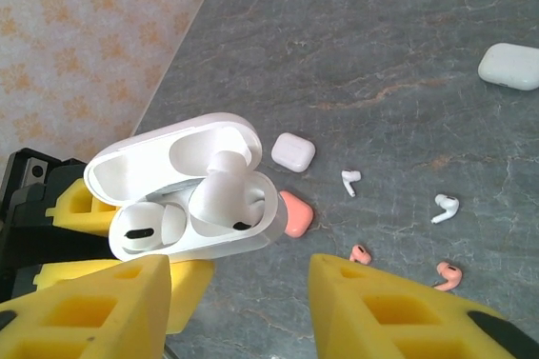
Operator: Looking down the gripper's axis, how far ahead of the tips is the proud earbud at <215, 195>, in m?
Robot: The gripper's remaining advance to be level with the proud earbud at <215, 195> is 0.020 m.
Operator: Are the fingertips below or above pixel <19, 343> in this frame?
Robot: In the frame, the fingertips are above pixel <19, 343>.
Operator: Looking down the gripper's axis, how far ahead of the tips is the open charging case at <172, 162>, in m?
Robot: The gripper's remaining advance to be level with the open charging case at <172, 162> is 0.033 m.
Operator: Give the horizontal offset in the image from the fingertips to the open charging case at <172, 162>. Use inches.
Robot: The TCP must translate sideways to align with the open charging case at <172, 162>, by 0.8 in to the left.
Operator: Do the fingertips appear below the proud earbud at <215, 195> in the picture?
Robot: Yes.
